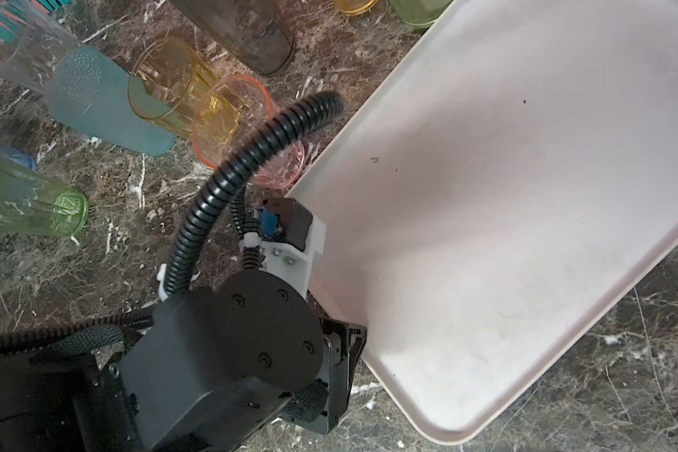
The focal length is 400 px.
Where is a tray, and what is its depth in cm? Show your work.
Pixel: (588, 103)
Edge pixels: (419, 42), (643, 274)
Size in pixels = √((643 − 419)² + (274 − 42)²) = 322 px
Real size ≈ 27.6 cm
Depth = focal length × real size ÷ size in pixels = 400 × 27.6 ÷ 322 = 34.3 cm
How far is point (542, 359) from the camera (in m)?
0.322
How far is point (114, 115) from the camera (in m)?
0.421
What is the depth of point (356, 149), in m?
0.413
